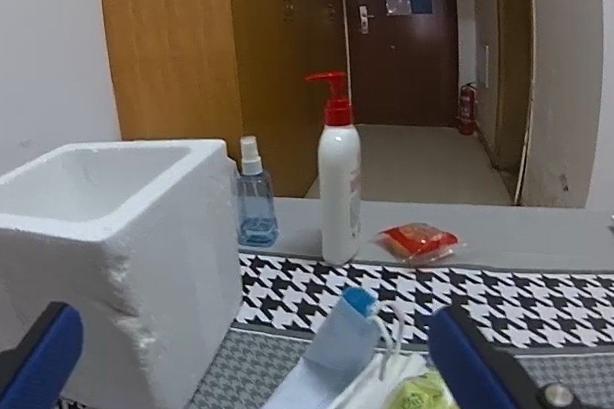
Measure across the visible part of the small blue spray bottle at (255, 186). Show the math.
Actual size ~ 13.3 cm
Edge pixels: (252, 136), (259, 246)
Size in pixels = sqrt((259 - 252)**2 + (246 - 136)**2) = 110 px
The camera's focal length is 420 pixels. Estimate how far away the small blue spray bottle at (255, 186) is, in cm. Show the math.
Depth = focal length * actual size / size in pixels = 420 * 13.3 / 110 = 50.8 cm
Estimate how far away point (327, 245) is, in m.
0.435
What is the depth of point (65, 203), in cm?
37.3
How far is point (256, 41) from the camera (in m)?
1.633
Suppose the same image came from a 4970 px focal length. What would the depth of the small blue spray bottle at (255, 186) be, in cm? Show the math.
Depth = focal length * actual size / size in pixels = 4970 * 13.3 / 110 = 600.9 cm
